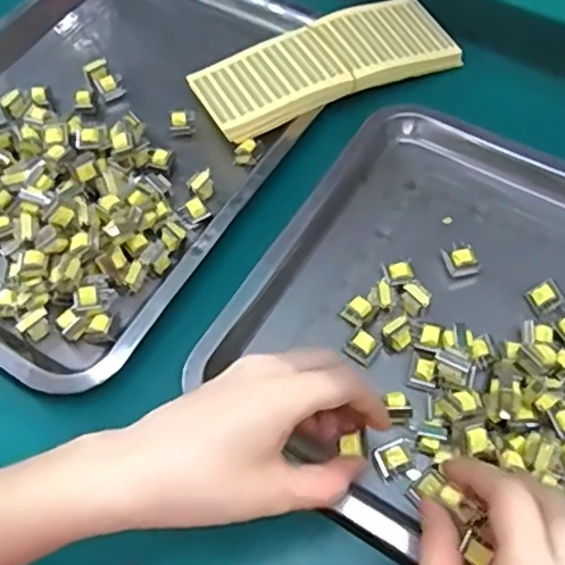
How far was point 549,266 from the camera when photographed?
45.2cm

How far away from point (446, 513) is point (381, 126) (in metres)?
0.295

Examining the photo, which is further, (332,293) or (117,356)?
(332,293)

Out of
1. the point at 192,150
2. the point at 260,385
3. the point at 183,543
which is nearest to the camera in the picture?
the point at 260,385

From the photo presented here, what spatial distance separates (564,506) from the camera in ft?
0.953

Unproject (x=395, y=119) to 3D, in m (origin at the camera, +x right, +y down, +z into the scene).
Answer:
(0.087, -0.125, 0.501)

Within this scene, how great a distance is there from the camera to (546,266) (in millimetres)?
452

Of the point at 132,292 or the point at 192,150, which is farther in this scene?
the point at 192,150

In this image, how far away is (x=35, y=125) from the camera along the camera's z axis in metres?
0.477

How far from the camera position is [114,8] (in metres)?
0.595

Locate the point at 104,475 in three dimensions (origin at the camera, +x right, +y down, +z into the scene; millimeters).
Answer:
(-76, 82, 284)

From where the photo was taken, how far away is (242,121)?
0.481 metres

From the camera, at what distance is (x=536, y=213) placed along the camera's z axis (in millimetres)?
473

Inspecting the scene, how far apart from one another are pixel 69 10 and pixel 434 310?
1.377 feet

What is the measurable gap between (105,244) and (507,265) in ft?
0.894

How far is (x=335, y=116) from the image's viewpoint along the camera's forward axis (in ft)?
1.660

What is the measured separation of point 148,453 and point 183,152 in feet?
0.948

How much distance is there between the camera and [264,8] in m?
0.572

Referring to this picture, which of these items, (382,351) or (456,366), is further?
(382,351)

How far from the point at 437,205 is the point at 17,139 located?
1.021ft

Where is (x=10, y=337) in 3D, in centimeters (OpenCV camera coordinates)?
(-17.6, 3.5, 42.6)

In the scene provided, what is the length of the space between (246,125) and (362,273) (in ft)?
0.461

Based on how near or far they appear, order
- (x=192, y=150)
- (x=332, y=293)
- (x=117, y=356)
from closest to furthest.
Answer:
(x=117, y=356) → (x=332, y=293) → (x=192, y=150)
